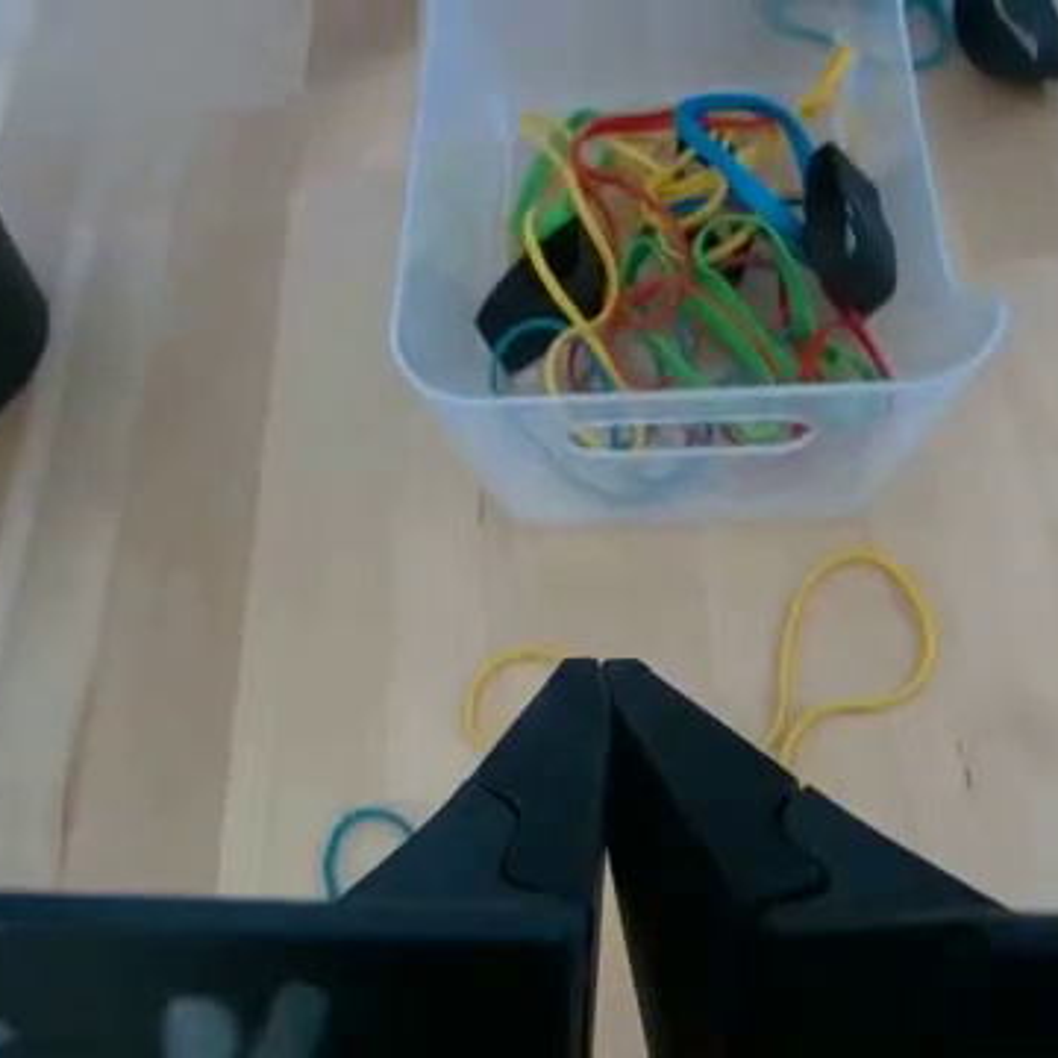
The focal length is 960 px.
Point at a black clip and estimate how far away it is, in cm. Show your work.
Position in the image: (847, 233)
Opposite edges: (806, 243), (884, 217)
Size in the image = √((884 - 806)² + (243 - 217)²) = 82 px
True size ≈ 2.4 cm
Distance = focal length · true size / size in the image = 960 · 2.4 / 82 = 28.1 cm
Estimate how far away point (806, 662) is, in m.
0.26
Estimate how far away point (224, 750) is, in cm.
27.9
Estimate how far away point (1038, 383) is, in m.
0.28
